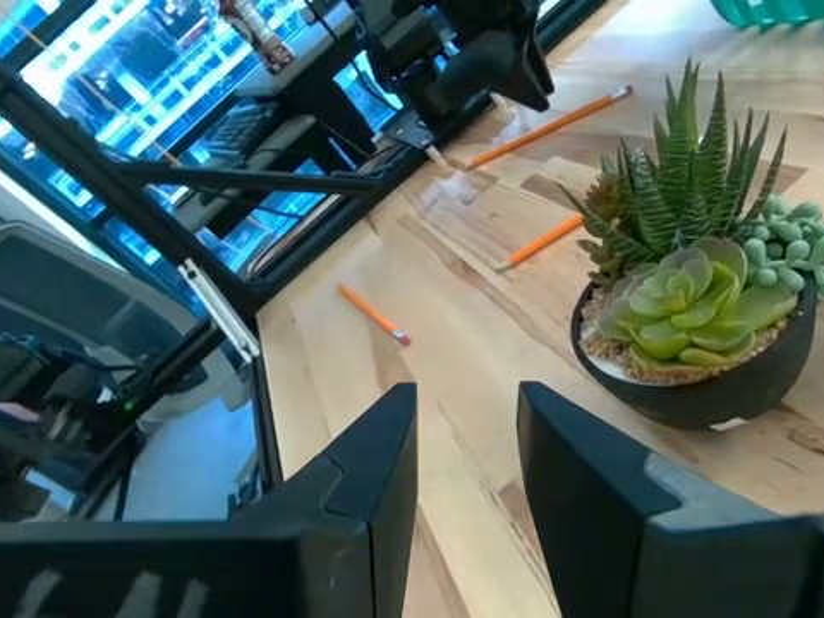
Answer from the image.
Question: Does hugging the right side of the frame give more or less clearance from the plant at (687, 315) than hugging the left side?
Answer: less

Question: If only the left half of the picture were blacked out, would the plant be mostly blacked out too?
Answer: no

